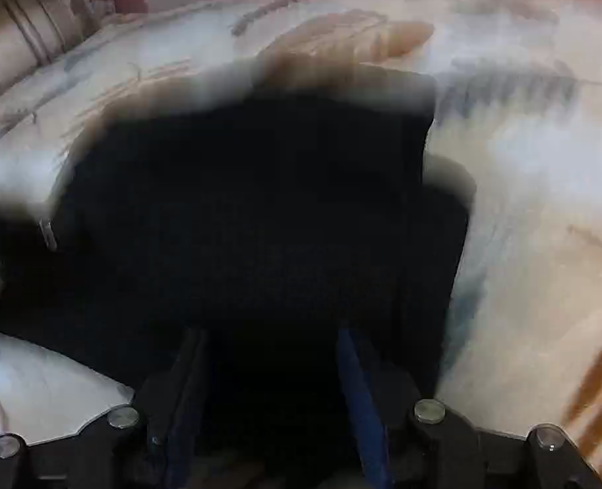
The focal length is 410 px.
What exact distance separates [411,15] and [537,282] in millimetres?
288

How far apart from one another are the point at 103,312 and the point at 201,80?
20.6 centimetres

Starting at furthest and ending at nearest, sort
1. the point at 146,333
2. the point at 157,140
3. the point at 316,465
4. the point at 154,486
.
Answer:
the point at 157,140
the point at 146,333
the point at 316,465
the point at 154,486

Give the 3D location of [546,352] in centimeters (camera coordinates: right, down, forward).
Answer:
(8.2, 3.6, 11.3)

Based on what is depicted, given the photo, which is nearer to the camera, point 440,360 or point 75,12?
point 440,360

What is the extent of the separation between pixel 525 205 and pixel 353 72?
0.157 meters

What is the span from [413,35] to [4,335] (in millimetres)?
341

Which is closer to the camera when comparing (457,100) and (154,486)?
(154,486)

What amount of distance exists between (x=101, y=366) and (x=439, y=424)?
0.127 meters

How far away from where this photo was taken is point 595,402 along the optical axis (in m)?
0.100

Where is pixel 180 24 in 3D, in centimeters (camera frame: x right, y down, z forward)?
(-13.1, -24.7, 39.5)

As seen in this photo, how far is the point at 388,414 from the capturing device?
0.080 m

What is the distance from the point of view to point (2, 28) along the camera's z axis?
35.0cm

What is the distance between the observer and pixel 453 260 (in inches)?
5.22

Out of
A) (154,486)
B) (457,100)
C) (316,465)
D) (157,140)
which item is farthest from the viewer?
(457,100)

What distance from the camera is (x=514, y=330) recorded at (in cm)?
12.2

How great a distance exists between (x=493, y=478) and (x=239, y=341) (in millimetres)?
87

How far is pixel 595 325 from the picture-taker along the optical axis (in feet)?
0.365

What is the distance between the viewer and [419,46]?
27.0cm

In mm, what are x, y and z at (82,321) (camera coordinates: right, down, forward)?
(-90, 33, 150)

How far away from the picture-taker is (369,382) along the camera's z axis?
91 mm

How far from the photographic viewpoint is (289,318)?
0.411ft

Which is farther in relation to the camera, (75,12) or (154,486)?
(75,12)
